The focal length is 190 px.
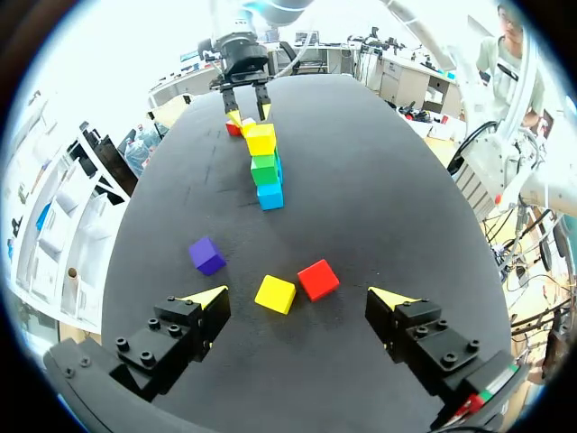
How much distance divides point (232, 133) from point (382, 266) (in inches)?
15.26

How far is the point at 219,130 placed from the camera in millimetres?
401

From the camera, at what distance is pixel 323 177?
0.286 meters

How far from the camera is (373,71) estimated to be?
1827 mm

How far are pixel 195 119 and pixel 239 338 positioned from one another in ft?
1.947

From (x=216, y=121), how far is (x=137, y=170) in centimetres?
180.0

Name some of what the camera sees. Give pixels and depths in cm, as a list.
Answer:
- red cube (317,279): 17.8 cm
- purple cube (206,255): 19.6 cm

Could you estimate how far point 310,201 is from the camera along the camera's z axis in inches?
10.32

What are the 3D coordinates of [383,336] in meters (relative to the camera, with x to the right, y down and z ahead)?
(0.043, 0.058, 0.075)

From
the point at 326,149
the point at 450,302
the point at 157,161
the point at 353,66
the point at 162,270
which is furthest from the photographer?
the point at 353,66

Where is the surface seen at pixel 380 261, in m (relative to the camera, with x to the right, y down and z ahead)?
(0.100, 0.049, 0.209)

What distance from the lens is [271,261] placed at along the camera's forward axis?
0.219 metres

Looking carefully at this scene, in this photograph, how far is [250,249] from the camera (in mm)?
229

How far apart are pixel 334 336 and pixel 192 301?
0.503 ft

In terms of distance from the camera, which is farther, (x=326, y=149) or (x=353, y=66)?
(x=353, y=66)

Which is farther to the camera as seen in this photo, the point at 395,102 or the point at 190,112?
the point at 395,102

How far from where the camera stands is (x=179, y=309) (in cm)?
6.3

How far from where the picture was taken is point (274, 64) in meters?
1.881
